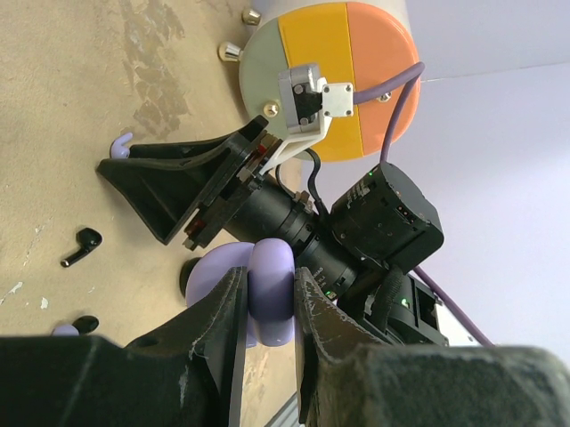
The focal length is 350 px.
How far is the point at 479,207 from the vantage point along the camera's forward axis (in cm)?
76.5

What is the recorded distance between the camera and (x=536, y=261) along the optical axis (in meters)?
0.727

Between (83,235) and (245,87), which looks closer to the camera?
(83,235)

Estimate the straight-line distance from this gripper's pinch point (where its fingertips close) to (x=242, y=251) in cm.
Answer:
2.2

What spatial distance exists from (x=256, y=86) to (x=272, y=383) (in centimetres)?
51.0

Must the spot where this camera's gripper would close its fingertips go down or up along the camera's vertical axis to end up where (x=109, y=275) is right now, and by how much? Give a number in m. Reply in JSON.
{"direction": "down", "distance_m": 0.023}

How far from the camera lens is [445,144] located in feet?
2.638

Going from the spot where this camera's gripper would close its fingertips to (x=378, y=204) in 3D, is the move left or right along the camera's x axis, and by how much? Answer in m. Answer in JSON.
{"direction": "right", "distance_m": 0.066}

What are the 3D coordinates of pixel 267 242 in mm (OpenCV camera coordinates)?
(-10, 11, 153)

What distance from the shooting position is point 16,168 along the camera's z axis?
21.0 cm

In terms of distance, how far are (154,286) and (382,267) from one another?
8.37 inches

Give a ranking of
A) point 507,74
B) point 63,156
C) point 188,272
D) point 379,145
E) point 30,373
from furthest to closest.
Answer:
1. point 507,74
2. point 379,145
3. point 188,272
4. point 63,156
5. point 30,373

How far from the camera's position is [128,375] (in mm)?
43

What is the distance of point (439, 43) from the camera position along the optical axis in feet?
2.335

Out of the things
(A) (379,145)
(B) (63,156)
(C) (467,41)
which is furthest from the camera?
(C) (467,41)

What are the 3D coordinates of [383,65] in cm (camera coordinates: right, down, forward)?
(11.4, -18.4, 42.0)

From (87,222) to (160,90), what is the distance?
158 millimetres

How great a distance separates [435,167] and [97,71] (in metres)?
0.722

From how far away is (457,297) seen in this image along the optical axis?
75.0cm

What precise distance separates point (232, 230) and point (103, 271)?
0.110 metres

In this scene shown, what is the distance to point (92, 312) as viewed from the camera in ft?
0.853

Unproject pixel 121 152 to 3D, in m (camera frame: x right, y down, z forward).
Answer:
(-0.140, -0.053, 0.287)

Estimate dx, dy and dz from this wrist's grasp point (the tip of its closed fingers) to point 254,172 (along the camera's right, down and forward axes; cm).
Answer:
(-1.5, -5.4, 7.6)

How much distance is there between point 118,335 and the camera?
283 mm

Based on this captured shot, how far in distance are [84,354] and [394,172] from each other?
23.6 cm

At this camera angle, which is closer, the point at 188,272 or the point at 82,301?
the point at 82,301

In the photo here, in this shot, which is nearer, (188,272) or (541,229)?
(188,272)
